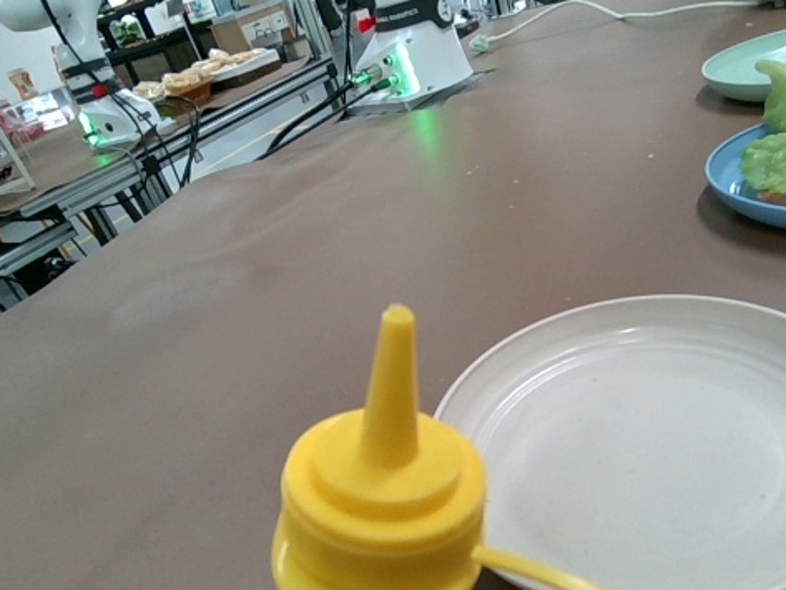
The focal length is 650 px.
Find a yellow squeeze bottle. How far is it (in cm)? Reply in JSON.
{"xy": [384, 484], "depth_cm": 10.9}
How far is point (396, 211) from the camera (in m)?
0.662
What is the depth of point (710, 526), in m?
0.255
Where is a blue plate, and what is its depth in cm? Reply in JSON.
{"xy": [728, 183], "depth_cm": 46.9}
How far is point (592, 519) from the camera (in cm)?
27.3
